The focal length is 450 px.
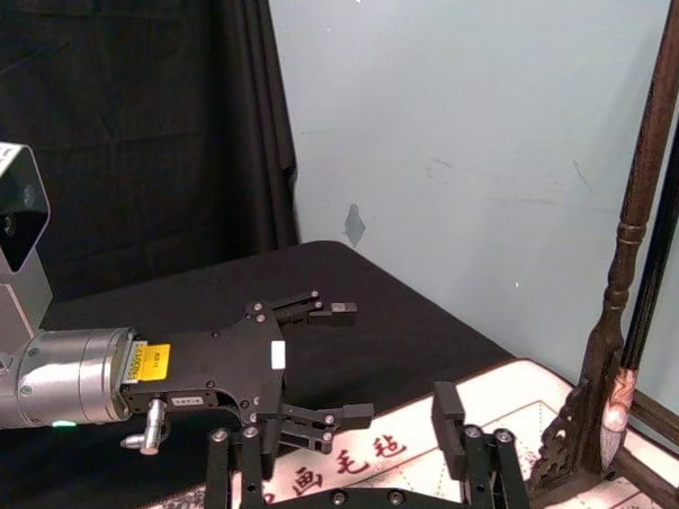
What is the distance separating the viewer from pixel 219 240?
900mm

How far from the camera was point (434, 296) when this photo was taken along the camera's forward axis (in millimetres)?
583

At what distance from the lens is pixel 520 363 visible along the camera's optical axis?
17.61 inches

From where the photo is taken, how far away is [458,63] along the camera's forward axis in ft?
1.479

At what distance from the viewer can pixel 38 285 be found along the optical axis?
220 millimetres

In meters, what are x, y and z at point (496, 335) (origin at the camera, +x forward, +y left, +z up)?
(0.493, -0.175, -0.090)

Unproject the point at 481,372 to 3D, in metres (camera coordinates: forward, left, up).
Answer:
(0.438, -0.141, -0.117)

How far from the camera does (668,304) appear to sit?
325 millimetres

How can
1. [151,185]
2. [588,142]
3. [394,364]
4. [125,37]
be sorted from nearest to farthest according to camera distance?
[588,142], [394,364], [125,37], [151,185]

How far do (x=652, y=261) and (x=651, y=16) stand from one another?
19.1 cm

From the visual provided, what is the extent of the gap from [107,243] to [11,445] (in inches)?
17.04

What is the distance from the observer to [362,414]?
0.831 feet

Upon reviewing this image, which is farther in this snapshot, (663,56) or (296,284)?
(296,284)

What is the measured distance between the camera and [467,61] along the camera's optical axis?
0.440 m

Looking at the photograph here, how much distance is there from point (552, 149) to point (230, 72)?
2.092 ft

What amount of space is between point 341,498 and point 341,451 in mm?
284

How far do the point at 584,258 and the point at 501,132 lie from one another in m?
0.140

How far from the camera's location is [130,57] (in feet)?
2.382

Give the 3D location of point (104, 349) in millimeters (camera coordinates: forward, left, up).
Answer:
(256, 137, -56)

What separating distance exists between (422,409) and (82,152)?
0.665 meters

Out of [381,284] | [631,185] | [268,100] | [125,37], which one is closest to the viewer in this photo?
[631,185]

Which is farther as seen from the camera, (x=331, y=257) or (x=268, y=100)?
(x=268, y=100)
